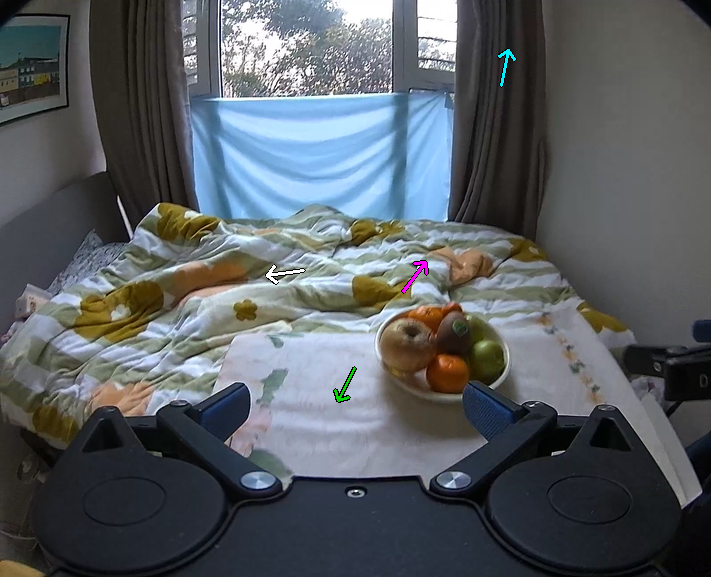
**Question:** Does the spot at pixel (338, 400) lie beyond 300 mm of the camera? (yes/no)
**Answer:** Yes

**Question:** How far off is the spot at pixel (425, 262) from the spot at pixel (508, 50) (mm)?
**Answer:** 1118 mm

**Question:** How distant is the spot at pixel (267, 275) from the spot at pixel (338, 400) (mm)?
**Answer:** 681 mm

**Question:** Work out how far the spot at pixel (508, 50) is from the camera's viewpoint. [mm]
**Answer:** 1023 mm

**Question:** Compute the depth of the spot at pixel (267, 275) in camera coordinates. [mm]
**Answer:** 1013 mm

